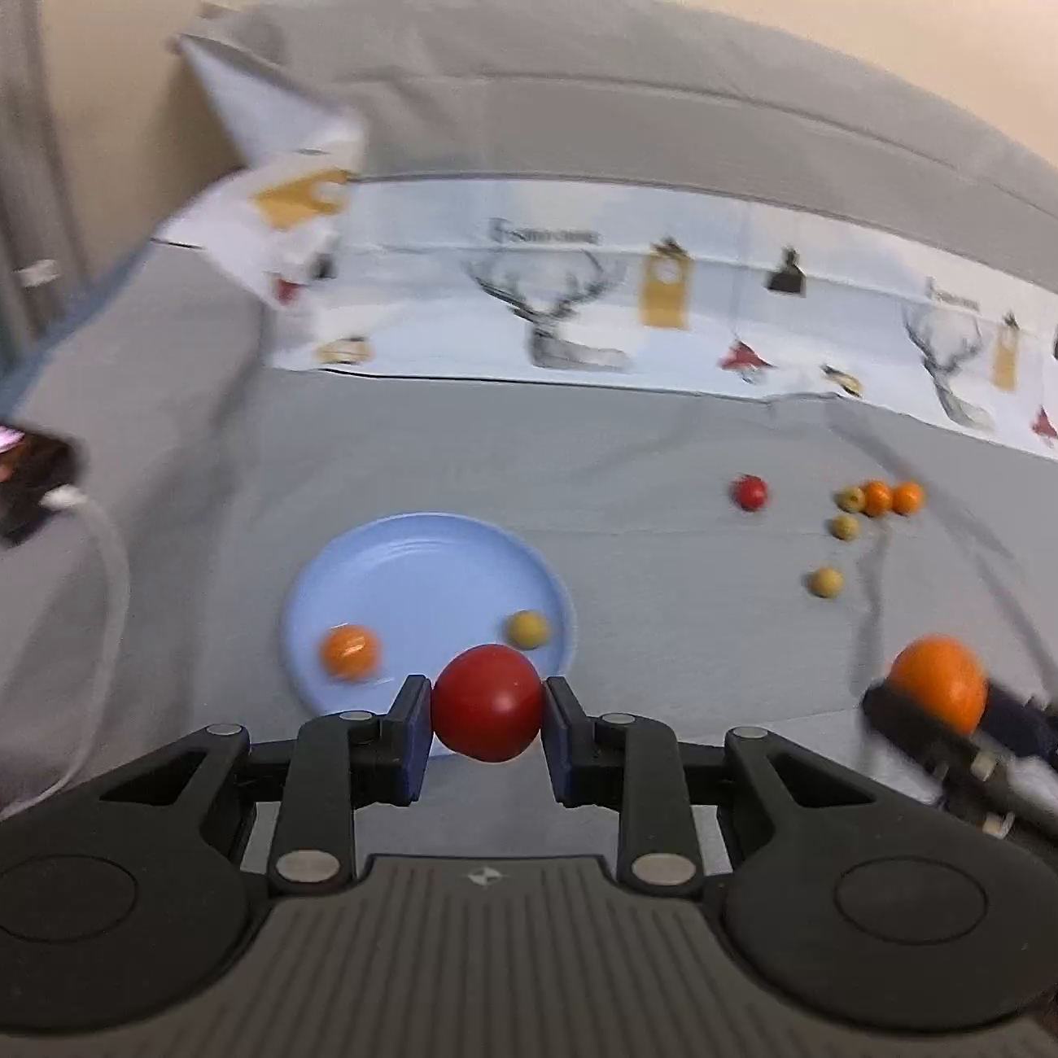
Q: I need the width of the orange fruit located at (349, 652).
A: about 1.6 in
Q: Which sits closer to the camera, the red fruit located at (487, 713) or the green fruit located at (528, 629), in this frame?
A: the red fruit
